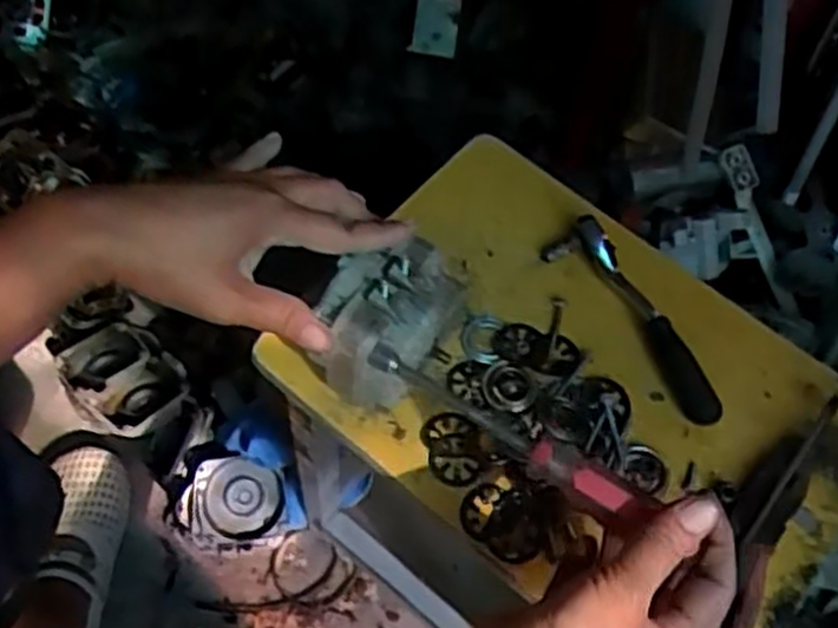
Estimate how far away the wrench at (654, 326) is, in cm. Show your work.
Edges: (556, 237), (721, 418)
Physical size parallel to the image plane ~ 15.2 cm
Size in pixels = sqrt((721 - 556)**2 + (418 - 237)**2) = 245 px
Focal length ~ 870 px
Distance from the camera = focal length * physical size / size in pixels = 870 * 15.2 / 245 = 54.0 cm
